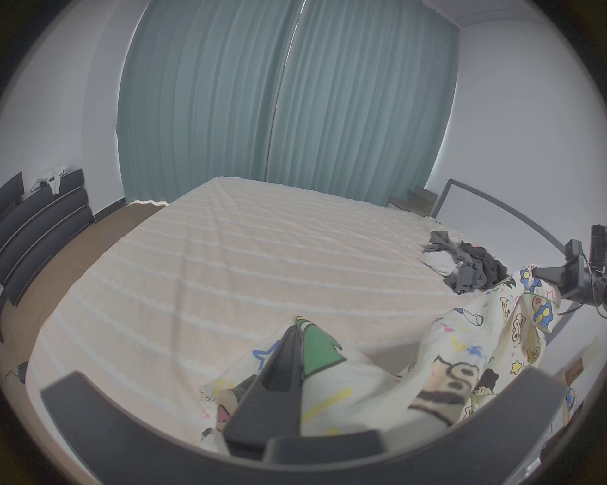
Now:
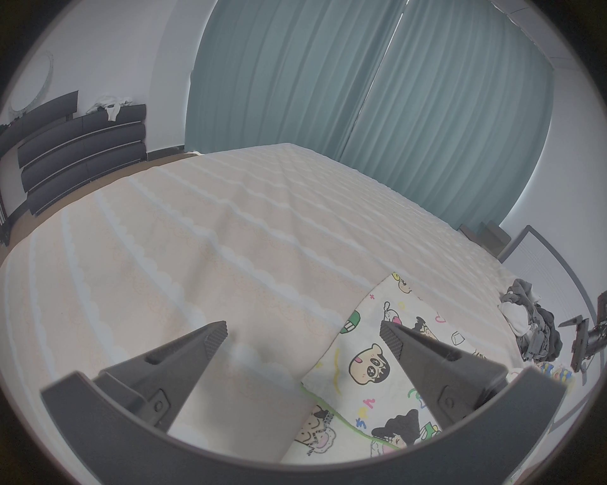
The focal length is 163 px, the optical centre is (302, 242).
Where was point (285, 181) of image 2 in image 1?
[216, 223]
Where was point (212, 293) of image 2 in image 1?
[189, 304]
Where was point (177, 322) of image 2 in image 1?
[177, 320]
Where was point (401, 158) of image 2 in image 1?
[317, 159]
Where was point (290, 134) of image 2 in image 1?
[217, 165]
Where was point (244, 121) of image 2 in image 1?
[174, 163]
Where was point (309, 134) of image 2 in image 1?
[234, 161]
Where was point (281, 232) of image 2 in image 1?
[217, 262]
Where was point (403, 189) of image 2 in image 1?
[327, 185]
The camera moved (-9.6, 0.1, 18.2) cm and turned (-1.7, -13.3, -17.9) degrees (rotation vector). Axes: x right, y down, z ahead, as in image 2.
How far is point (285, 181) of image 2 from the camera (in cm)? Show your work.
Same point in image 1: (216, 223)
Lens distortion: too large to triangulate
Estimated depth ≈ 40.6 cm
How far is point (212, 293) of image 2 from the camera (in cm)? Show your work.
Same point in image 1: (189, 304)
Lens distortion: too large to triangulate
Estimated depth ≈ 14.0 cm
